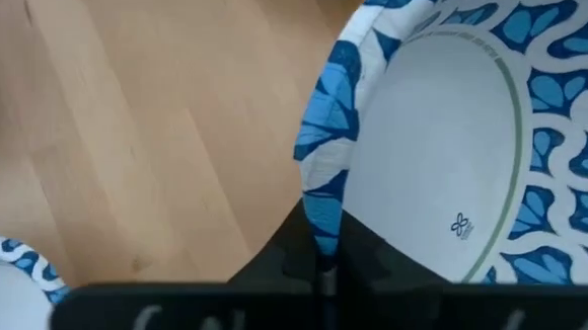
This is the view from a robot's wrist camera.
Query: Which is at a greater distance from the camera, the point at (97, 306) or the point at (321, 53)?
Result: The point at (321, 53).
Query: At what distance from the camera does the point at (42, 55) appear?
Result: 11.0 in.
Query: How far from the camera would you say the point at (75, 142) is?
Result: 10.8 in.
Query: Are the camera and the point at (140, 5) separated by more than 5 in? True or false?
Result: True.
